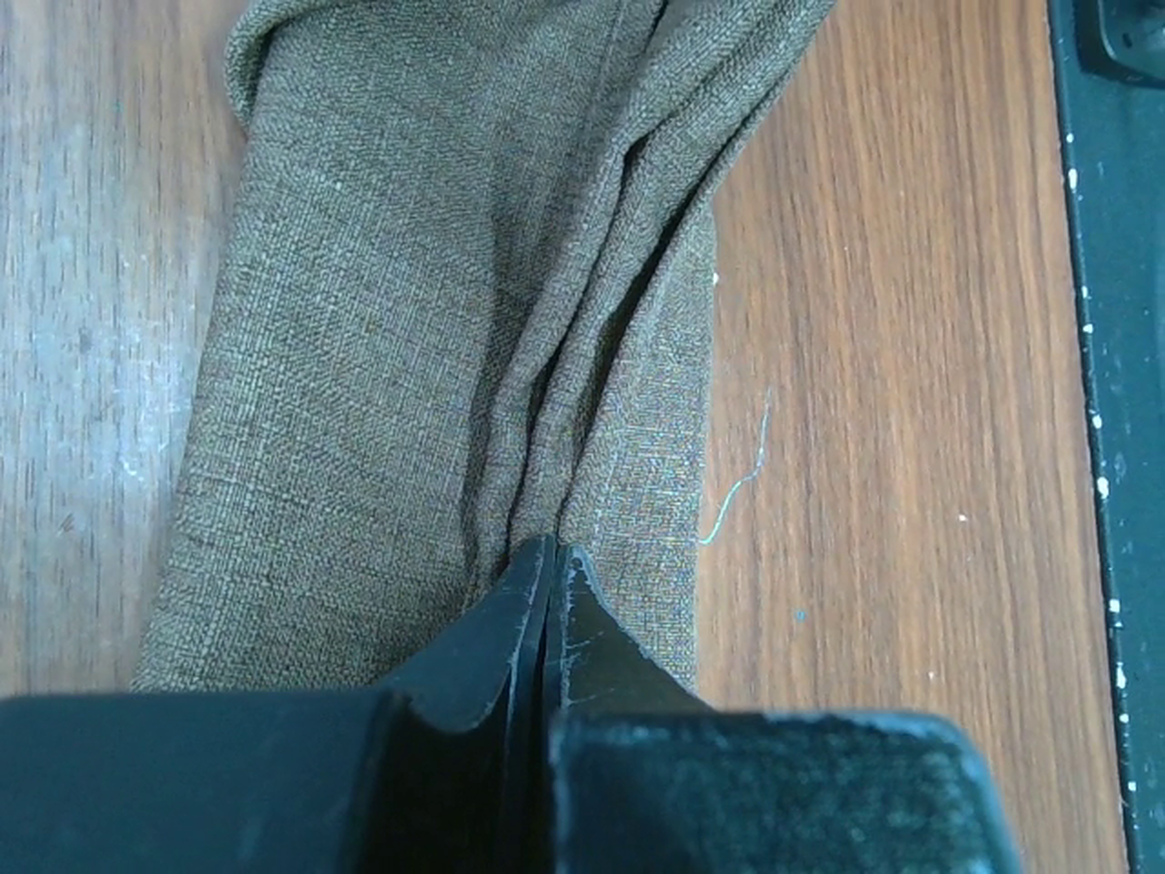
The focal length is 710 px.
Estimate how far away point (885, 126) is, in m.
0.223
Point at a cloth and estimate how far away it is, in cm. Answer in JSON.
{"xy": [459, 350], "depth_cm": 14.4}
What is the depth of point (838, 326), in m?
0.205
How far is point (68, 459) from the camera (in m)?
0.123
